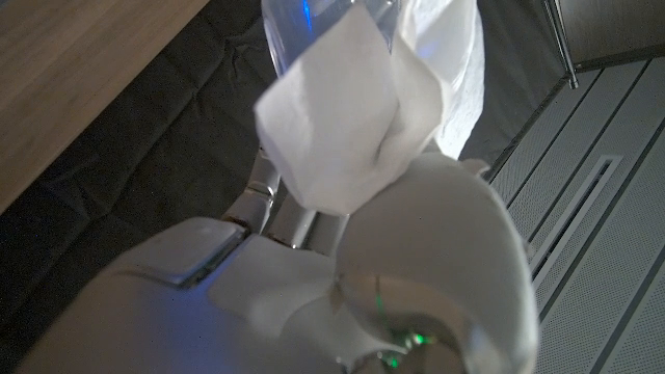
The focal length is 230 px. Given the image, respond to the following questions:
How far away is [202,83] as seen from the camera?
0.452 m

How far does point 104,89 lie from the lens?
349 mm

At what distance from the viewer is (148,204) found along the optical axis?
1.499ft

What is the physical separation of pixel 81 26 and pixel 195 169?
0.260 m

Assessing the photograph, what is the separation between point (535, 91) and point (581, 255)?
71.3 centimetres

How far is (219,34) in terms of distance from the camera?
1.460 feet

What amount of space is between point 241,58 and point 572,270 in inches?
56.52

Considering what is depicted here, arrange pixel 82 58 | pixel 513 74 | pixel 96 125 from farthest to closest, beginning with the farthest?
pixel 513 74 → pixel 96 125 → pixel 82 58

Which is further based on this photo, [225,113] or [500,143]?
[500,143]

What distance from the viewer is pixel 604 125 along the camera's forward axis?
1.309 metres

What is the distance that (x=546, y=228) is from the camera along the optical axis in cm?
113.5

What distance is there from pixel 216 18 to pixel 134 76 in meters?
0.176

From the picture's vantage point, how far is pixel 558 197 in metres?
1.196

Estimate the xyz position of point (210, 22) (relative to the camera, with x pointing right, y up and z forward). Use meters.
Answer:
(-0.239, 0.302, 0.436)

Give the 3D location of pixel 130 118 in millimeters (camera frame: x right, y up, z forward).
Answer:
(-377, 129, 421)

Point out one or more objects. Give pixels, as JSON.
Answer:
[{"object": "tissue", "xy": [348, 118]}]

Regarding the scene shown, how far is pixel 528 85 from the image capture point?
0.819 m

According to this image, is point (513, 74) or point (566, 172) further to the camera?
point (566, 172)
